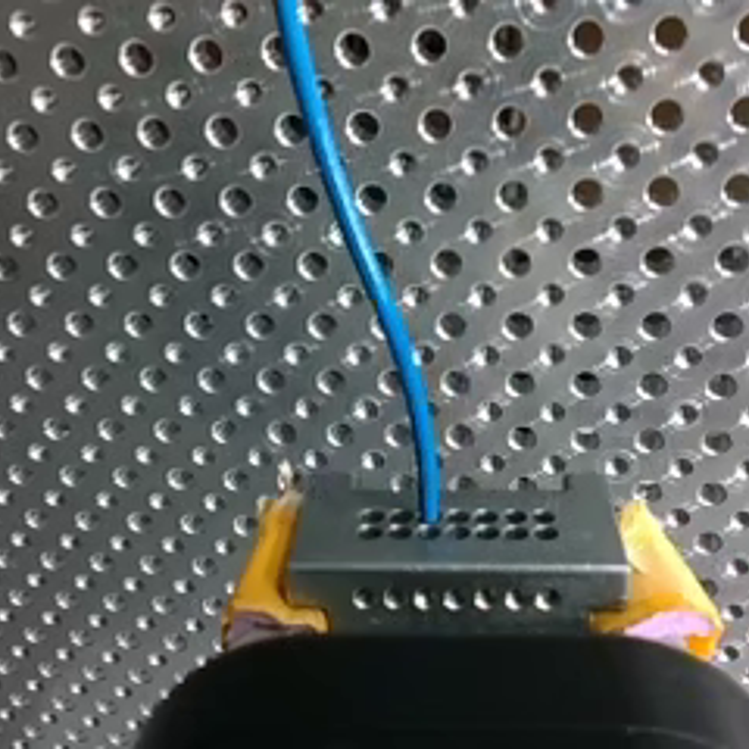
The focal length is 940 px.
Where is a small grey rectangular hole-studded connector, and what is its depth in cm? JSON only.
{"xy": [516, 566], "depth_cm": 11.3}
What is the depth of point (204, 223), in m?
0.277
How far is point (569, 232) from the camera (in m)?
0.263
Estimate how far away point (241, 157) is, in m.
0.265
